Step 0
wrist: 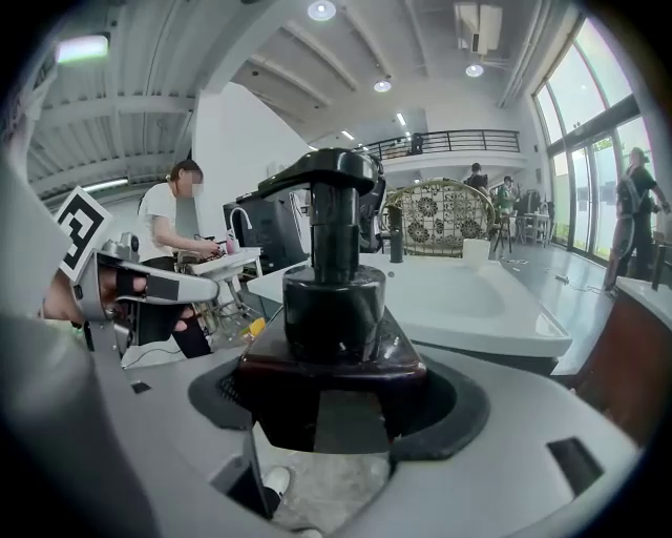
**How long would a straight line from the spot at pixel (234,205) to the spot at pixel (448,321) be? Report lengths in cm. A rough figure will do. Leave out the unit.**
208

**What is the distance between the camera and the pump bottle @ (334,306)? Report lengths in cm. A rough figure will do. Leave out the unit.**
8

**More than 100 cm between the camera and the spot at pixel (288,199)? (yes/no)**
Yes

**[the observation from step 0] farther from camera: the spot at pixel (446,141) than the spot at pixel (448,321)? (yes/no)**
Yes

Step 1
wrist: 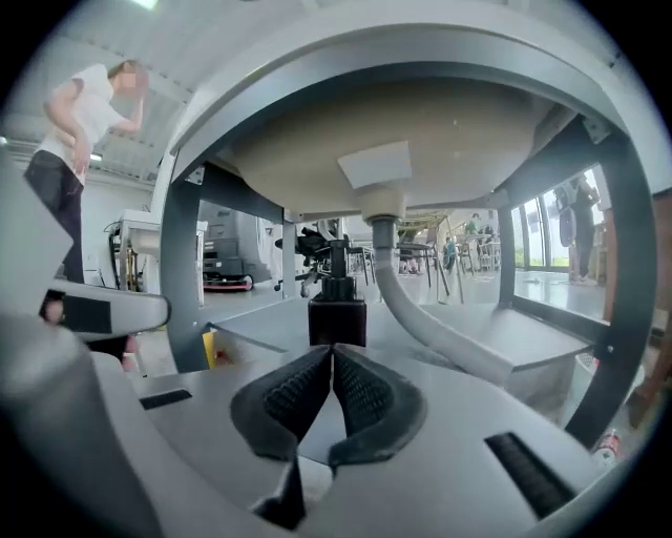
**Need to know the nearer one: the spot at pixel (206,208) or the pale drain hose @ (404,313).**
pale drain hose @ (404,313)

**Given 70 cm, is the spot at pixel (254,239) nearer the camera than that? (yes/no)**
No

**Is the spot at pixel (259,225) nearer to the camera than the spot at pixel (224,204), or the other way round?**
spot at pixel (224,204)

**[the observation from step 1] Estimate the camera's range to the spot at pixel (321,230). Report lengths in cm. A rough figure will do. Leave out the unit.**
112

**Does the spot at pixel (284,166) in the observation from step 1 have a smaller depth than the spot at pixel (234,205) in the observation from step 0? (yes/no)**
Yes

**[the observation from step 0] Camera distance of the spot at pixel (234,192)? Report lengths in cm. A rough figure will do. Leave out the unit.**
212

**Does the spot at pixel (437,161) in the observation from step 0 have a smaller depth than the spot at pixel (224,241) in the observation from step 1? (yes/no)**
No

